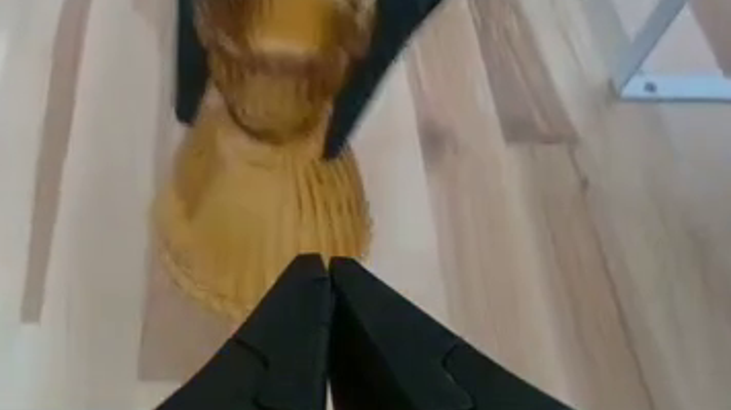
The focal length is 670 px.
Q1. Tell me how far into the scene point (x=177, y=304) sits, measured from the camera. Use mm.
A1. 282 millimetres

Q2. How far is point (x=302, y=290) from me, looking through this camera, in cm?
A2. 9.0 centimetres

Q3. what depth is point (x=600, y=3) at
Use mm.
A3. 411 millimetres

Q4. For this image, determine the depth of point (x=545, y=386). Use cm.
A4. 29.1 centimetres

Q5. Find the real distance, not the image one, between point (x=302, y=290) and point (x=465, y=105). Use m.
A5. 0.282 metres

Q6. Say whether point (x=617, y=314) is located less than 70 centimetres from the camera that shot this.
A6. yes

